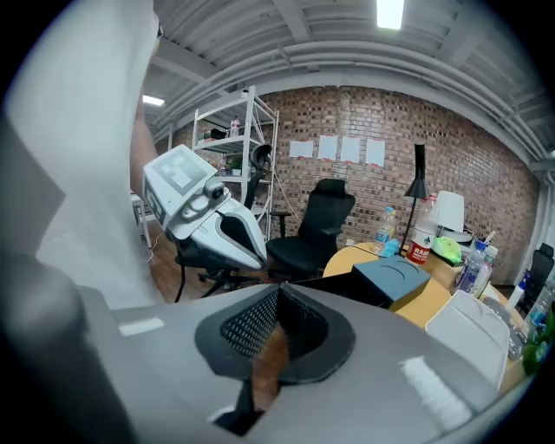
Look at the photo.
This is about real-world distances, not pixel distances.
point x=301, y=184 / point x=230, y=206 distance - 5 ft
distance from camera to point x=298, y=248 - 4 ft
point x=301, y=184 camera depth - 5 ft
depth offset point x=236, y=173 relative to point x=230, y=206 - 4 ft
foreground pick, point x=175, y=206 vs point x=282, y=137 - Point x=175, y=206
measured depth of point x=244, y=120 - 5 ft
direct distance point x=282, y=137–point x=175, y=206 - 6 ft
